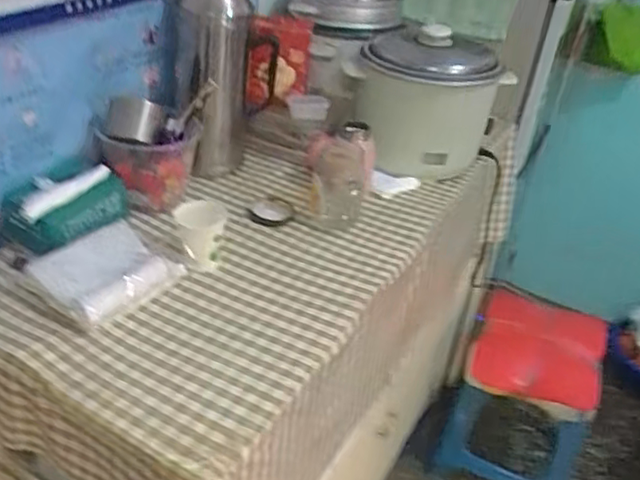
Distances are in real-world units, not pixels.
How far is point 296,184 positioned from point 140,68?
339 millimetres

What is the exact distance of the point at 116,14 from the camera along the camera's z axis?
98.6 cm

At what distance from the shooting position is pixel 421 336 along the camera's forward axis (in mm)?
1231

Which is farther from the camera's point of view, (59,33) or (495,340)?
(495,340)

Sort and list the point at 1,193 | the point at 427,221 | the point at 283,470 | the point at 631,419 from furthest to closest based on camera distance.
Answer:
the point at 631,419, the point at 427,221, the point at 1,193, the point at 283,470

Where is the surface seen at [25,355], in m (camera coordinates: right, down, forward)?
(-0.338, 0.133, 0.705)

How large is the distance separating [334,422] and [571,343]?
83.7cm

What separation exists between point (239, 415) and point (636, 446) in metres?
1.573

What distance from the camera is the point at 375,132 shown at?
113.6 cm

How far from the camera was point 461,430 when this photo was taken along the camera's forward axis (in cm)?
170.0

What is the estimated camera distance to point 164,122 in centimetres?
100.3

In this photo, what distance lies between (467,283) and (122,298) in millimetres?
900

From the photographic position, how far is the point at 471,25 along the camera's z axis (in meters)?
1.330

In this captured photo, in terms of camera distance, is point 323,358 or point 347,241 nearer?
point 323,358

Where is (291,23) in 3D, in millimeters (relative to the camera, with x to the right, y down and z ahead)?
(-61, -458, 1334)

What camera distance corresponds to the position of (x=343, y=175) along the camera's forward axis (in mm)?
987

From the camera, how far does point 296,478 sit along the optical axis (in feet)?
2.695

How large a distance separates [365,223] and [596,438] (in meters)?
1.237

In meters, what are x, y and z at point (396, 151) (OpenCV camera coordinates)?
(0.135, -0.158, 1.130)

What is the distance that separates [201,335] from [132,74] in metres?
0.515

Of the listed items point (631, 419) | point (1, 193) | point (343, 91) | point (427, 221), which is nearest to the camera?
point (1, 193)

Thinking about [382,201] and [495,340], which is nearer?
[382,201]

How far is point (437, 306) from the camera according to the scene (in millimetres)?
1280
